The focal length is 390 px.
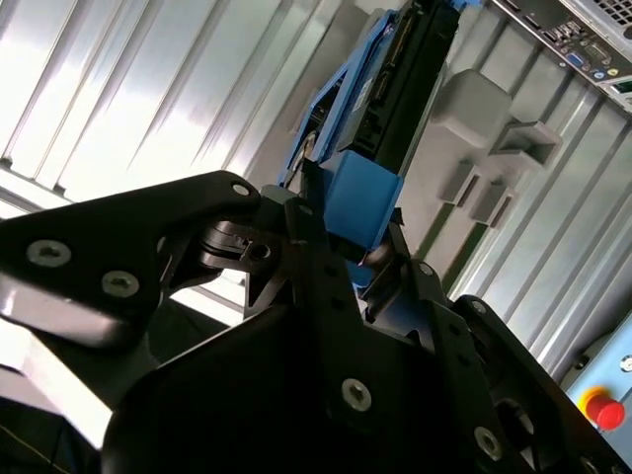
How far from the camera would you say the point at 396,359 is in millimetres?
84

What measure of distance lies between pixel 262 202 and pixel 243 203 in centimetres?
1.0

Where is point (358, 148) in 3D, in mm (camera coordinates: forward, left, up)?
(135, -15, 30)

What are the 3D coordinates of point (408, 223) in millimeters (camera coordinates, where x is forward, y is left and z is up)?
(338, -81, 10)

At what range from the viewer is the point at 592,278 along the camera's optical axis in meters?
0.39

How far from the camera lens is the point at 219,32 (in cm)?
29.3

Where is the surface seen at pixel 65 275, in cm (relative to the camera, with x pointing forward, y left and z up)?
(6.3, 4.0, -0.6)

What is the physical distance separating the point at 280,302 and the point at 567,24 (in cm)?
32.6

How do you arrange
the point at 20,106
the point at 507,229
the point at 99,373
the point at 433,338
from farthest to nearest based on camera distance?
the point at 507,229, the point at 20,106, the point at 433,338, the point at 99,373

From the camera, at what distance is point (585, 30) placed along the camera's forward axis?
28.3 cm

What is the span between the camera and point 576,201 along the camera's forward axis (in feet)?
1.21

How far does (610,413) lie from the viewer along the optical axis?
1.148 feet

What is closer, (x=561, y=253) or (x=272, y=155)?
(x=272, y=155)

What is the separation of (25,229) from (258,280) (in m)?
0.06

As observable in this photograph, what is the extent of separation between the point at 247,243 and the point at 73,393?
0.180ft

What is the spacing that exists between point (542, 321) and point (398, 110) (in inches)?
13.54

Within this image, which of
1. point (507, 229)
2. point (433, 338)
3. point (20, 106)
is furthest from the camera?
point (507, 229)

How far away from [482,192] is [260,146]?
19.5 cm

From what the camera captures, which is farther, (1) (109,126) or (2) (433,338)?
(1) (109,126)

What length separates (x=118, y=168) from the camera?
0.30 m

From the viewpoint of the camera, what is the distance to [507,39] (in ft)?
1.08

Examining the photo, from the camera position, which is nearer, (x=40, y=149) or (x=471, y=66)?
(x=40, y=149)

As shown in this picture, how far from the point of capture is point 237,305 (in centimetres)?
33.7
